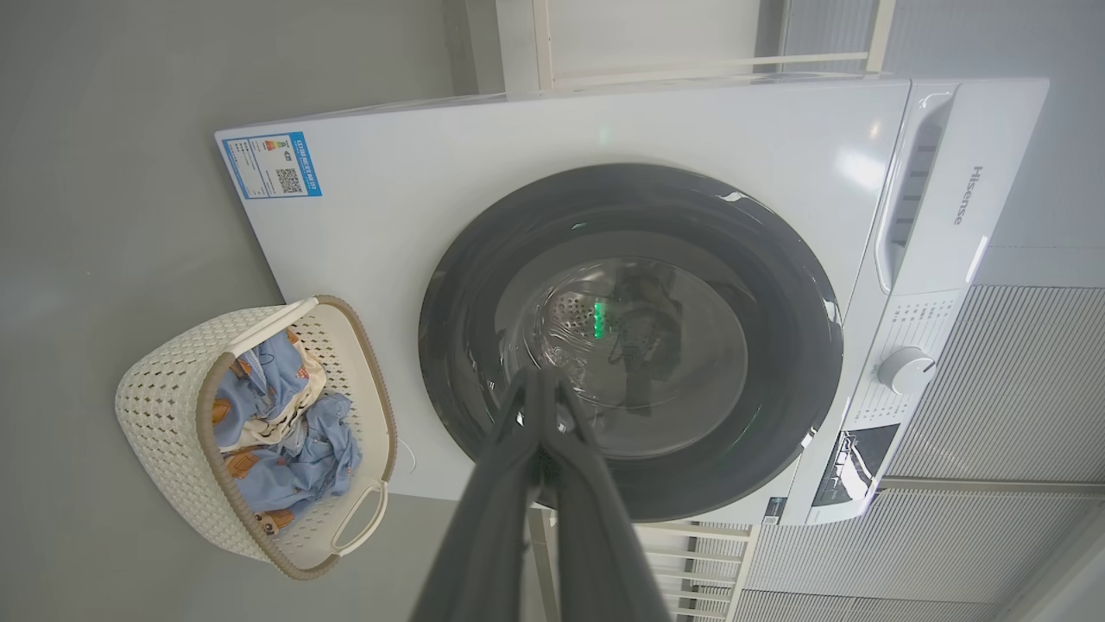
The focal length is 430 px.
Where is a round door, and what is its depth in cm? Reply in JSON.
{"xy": [767, 258], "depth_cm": 39.6}
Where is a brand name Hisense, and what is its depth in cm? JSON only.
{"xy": [966, 197], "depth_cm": 36.7}
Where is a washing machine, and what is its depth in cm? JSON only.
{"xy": [389, 217], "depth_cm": 47.3}
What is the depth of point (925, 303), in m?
0.419
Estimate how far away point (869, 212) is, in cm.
38.8
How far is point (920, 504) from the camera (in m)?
1.657
